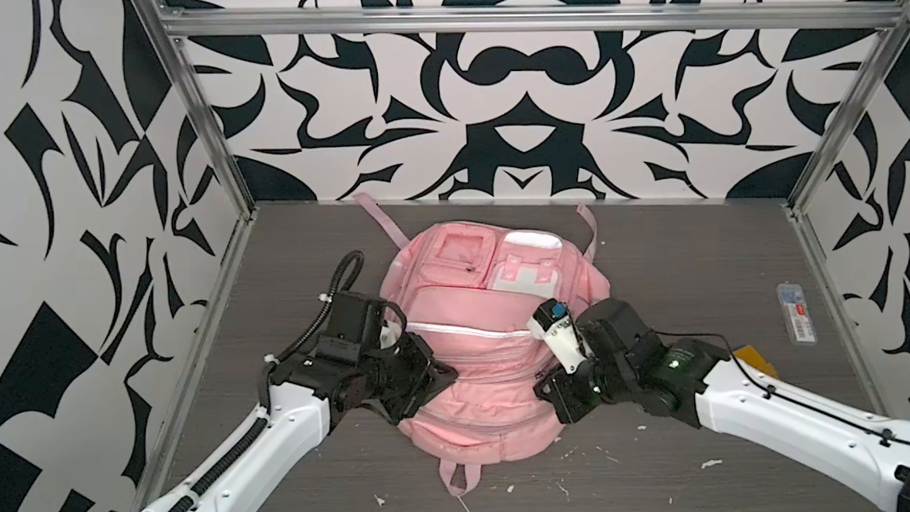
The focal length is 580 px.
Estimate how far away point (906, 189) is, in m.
0.972
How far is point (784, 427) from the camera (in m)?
0.514
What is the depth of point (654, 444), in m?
0.911
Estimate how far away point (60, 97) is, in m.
0.768
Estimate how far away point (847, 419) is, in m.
0.492
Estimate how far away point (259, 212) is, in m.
1.254
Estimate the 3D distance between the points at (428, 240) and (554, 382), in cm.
45.4
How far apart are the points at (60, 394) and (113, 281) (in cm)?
18.1
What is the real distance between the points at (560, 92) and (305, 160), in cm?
53.4
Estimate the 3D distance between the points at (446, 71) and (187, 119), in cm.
49.0
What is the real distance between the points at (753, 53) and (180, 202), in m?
1.063
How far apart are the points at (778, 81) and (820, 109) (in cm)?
10.5
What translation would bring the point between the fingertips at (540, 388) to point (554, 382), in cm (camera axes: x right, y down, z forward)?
0.8, -3.1, -10.8
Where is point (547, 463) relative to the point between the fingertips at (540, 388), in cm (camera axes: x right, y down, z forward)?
1.5, 12.8, 6.5
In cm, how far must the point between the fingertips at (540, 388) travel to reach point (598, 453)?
16.7
